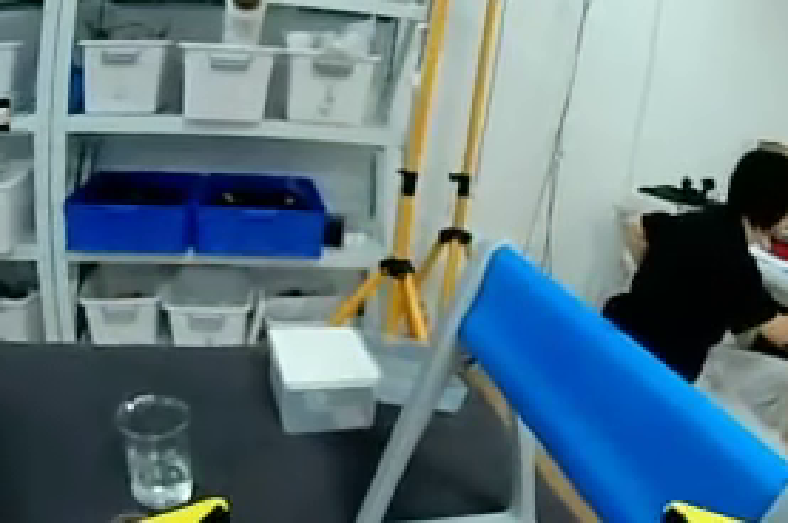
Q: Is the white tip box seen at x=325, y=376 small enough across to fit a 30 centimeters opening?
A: Yes.
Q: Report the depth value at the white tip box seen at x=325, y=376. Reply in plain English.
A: The camera is separated from the white tip box seen at x=325, y=376 by 61.0 centimeters.
